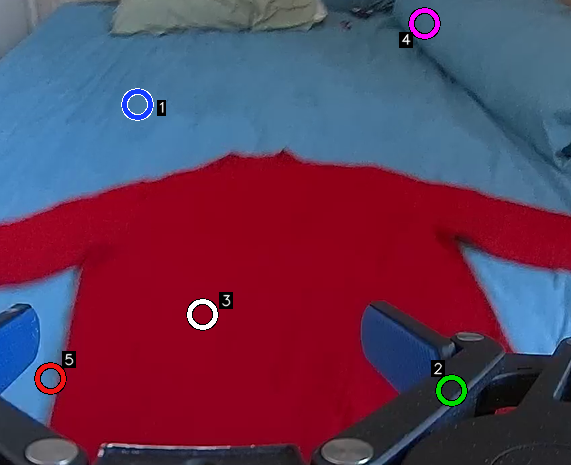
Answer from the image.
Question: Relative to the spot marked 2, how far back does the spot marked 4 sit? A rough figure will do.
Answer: Around 1098mm

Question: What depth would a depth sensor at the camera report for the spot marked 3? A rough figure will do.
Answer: Around 488mm

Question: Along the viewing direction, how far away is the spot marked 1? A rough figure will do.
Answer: Around 918mm

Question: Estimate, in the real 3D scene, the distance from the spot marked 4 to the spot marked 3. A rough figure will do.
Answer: Around 1029mm

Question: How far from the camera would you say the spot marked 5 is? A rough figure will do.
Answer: Around 407mm

